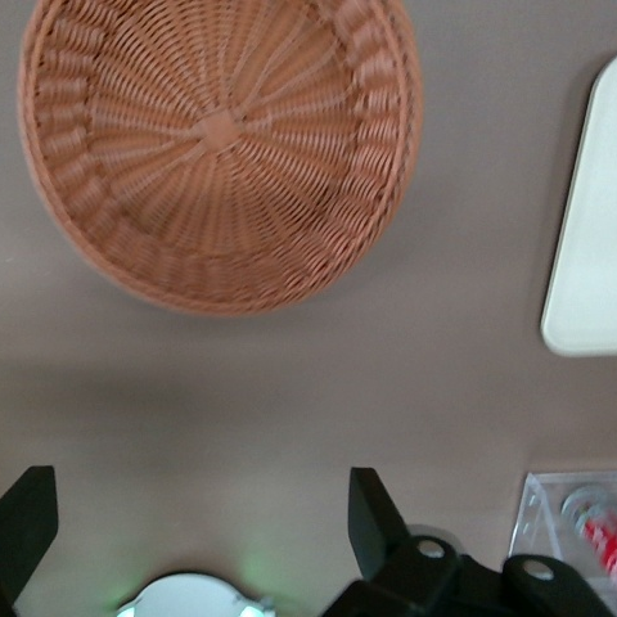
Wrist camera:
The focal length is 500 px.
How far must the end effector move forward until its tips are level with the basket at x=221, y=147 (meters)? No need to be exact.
0.28 meters.
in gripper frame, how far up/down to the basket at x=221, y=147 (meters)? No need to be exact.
Up 0.15 meters.
